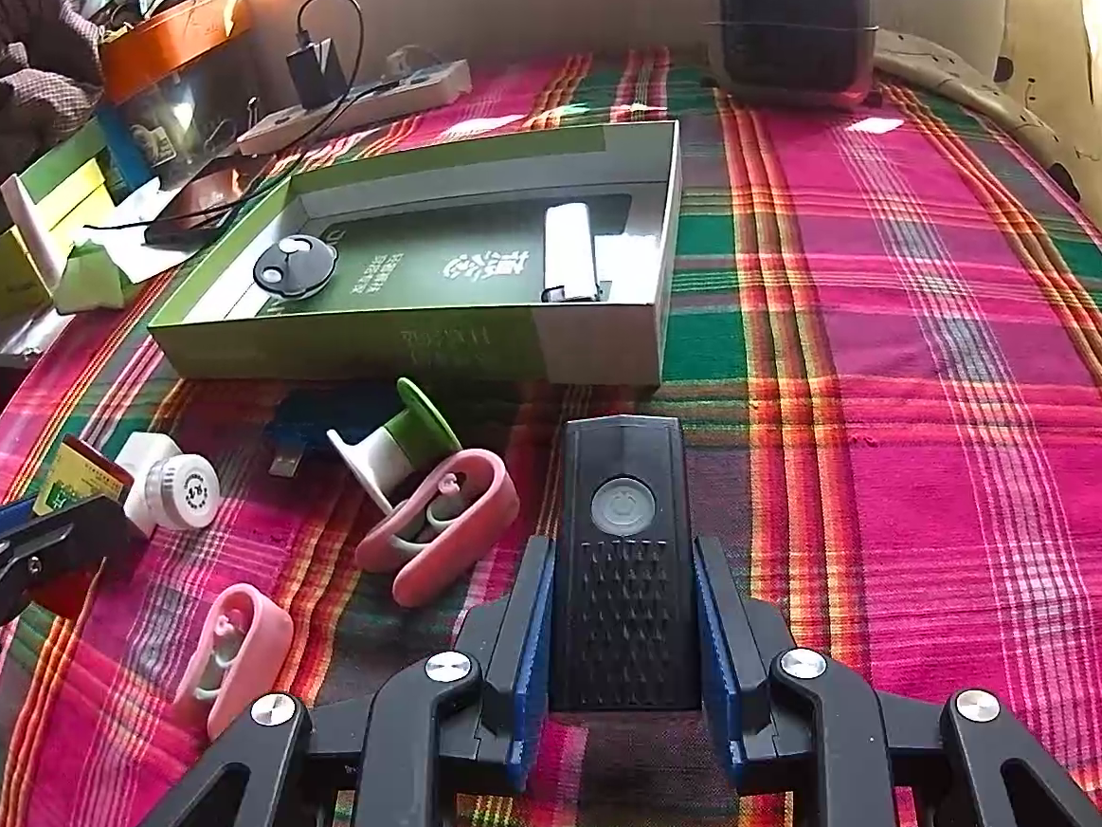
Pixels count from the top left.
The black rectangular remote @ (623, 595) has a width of 0.026 meters.
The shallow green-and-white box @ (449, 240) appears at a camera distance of 0.275 meters.
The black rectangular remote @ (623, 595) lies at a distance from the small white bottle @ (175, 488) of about 0.162 meters.
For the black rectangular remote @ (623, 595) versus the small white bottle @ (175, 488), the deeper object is the small white bottle.
